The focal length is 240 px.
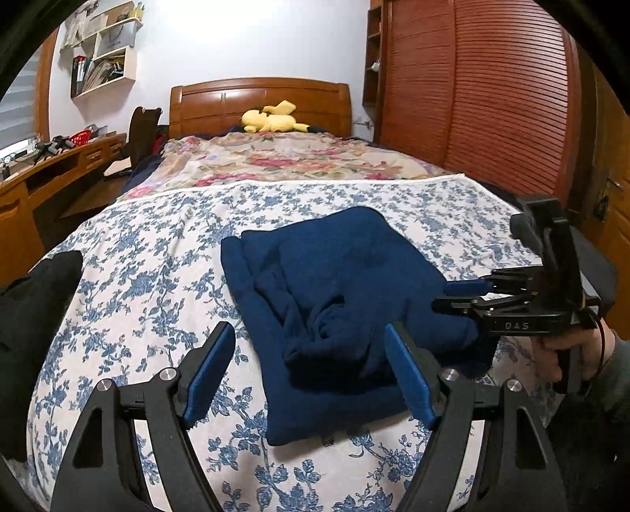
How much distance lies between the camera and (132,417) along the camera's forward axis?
5.8cm

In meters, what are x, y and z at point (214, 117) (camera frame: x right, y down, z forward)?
(-0.652, -1.039, 1.383)

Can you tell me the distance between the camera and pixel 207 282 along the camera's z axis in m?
0.288

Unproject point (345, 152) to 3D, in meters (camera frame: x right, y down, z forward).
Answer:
(0.195, -0.596, 1.167)

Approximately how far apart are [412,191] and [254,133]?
113.0 cm

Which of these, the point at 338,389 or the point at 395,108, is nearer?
the point at 338,389

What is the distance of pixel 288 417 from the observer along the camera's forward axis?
0.117 m

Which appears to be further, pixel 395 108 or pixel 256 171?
pixel 395 108

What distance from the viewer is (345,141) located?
1511 millimetres

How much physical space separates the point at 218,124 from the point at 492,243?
67.36 inches

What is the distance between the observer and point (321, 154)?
1.127m

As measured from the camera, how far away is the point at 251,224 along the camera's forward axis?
0.441 m

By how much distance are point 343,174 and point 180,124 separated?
4.441 ft

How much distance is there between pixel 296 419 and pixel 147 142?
144.0cm

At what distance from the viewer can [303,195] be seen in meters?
0.586

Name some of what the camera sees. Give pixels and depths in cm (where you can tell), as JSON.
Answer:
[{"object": "slatted wardrobe", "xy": [492, 98]}, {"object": "yellow plush toy", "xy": [271, 120], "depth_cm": 138.5}, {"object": "dark blue garment", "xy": [334, 299], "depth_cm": 17.2}, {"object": "blue-flowered bedspread", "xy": [157, 275], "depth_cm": 29.5}, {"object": "wooden headboard", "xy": [260, 102], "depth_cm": 142.6}, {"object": "black garment", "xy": [31, 315]}]

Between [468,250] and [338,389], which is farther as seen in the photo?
[468,250]

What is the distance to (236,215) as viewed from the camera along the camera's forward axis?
18.74 inches
